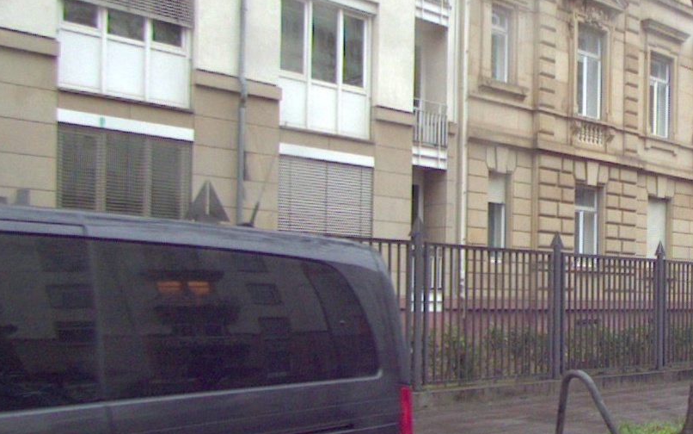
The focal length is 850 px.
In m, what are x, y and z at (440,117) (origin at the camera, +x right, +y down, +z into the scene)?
(2.07, -2.05, 18.47)

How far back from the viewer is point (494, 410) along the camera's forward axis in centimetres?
967

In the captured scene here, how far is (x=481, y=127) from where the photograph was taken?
1876cm

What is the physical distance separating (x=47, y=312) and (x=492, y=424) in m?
6.49

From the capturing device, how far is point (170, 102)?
1520 cm

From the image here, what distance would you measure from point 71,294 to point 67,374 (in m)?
0.26

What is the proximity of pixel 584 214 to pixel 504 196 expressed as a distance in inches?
109

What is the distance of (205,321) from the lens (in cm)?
326

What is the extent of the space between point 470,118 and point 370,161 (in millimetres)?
2964

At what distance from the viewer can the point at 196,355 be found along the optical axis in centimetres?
321

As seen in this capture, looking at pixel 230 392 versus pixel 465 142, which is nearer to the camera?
pixel 230 392

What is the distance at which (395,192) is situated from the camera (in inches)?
690

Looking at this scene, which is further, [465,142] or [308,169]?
[465,142]

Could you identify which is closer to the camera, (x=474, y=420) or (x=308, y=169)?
(x=474, y=420)

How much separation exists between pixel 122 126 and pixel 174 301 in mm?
11820

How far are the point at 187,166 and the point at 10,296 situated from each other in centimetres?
1235

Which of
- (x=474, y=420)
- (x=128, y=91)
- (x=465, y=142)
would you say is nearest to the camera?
(x=474, y=420)

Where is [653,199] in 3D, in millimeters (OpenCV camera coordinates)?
(8594, -537, 22993)

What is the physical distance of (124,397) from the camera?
305cm

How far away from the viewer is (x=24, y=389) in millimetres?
2924

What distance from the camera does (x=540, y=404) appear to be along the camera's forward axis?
33.8 feet

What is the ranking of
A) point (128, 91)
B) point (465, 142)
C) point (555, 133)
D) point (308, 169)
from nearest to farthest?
point (128, 91) < point (308, 169) < point (465, 142) < point (555, 133)

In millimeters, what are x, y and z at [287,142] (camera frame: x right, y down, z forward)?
(-1003, -1283, 16181)
